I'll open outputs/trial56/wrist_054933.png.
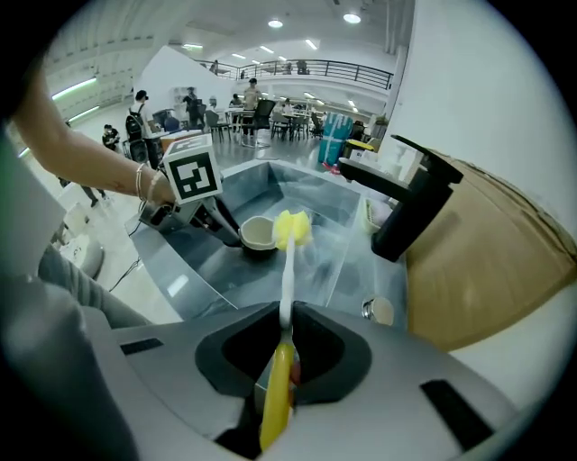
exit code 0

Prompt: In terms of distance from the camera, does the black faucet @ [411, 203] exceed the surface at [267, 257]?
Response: Nope

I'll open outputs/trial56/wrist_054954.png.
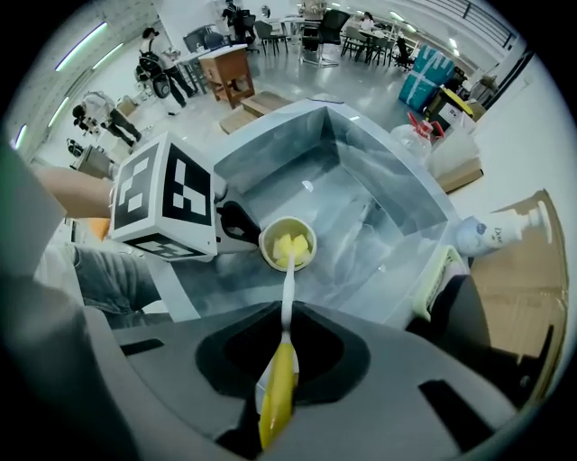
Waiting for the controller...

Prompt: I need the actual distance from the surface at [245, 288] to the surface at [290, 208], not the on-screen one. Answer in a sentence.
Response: The distance separating the surface at [245, 288] and the surface at [290, 208] is roughly 0.20 m.

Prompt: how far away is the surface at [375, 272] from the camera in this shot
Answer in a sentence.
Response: The surface at [375, 272] sits 0.27 m from the camera.

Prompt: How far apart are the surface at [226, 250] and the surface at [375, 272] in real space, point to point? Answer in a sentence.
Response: The distance from the surface at [226, 250] to the surface at [375, 272] is 0.30 m.

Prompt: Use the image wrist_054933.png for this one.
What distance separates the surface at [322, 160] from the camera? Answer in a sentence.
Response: The distance between the lens and the surface at [322, 160] is 2.42 m.

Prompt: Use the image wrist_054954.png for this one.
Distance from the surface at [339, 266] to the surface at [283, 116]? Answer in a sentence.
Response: The distance of the surface at [283, 116] from the surface at [339, 266] is about 0.33 m.

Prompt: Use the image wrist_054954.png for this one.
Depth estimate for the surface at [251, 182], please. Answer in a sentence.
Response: From where the picture was taken, the surface at [251, 182] is about 0.29 m away.

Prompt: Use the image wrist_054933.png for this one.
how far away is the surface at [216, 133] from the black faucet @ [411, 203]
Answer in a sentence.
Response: The estimated distance from the surface at [216, 133] to the black faucet @ [411, 203] is 4.41 m.

